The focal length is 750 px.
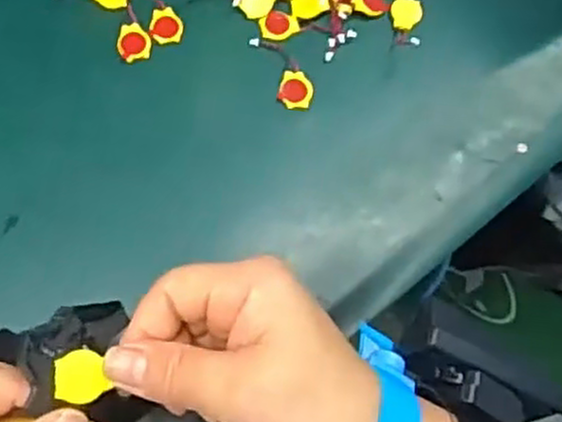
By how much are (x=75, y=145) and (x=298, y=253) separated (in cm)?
14.4

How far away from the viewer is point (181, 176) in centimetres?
44.5

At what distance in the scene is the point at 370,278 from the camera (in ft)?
1.40

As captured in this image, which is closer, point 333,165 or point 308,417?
point 308,417

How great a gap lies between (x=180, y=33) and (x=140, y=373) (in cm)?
23.1

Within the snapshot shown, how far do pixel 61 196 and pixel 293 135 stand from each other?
0.462 feet

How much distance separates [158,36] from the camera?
45.5 centimetres

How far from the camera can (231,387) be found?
0.29 metres

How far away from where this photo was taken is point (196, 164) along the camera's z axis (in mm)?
447

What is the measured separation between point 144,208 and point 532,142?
0.785ft

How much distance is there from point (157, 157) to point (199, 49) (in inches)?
2.87

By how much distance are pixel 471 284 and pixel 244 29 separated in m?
0.50

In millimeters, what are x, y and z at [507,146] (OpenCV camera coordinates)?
(139, -40, 467)

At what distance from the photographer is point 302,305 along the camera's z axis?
307mm

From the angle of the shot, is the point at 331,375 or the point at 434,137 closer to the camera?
the point at 331,375

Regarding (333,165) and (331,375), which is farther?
(333,165)

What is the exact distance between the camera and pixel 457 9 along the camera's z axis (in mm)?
490

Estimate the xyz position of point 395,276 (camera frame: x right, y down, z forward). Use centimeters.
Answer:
(6.2, 3.5, 42.4)

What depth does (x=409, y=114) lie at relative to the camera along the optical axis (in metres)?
0.46

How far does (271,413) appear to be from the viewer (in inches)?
11.45

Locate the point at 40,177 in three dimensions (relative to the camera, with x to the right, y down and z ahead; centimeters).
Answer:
(-13.9, -1.9, 43.2)
